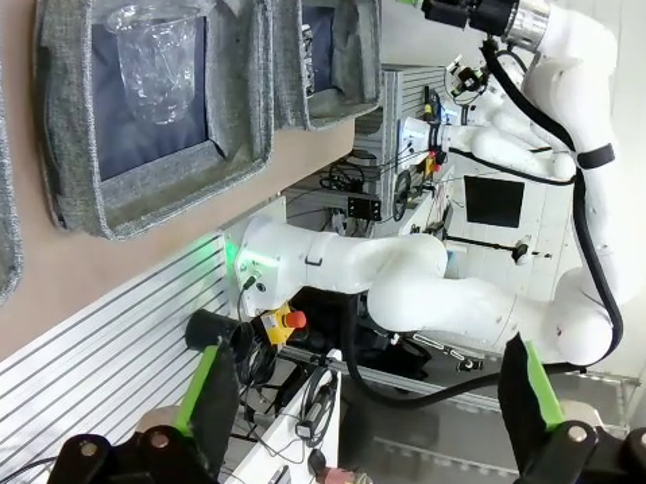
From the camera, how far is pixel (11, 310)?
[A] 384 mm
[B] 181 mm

A

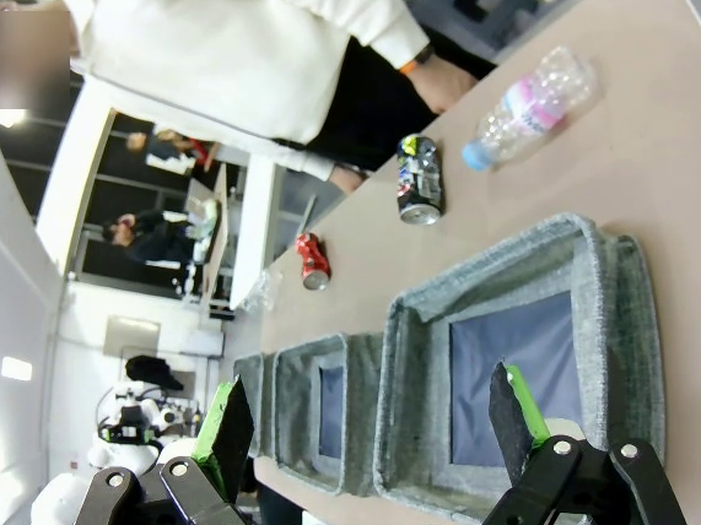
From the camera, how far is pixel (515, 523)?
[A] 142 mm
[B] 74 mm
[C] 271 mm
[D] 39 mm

B

